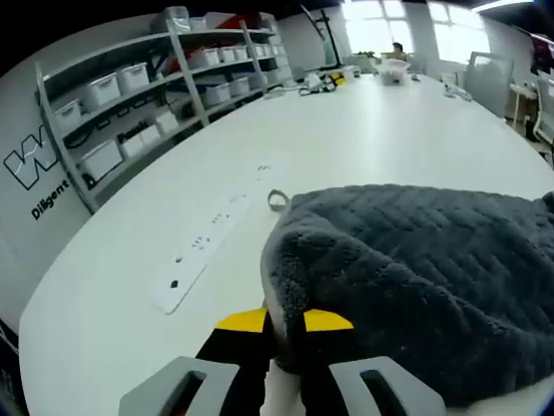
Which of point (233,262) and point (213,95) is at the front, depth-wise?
Point (233,262).
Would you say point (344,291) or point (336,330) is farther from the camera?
Point (344,291).
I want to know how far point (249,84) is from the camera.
About 126.4 inches.
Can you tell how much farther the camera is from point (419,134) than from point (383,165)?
About 2.1 inches.
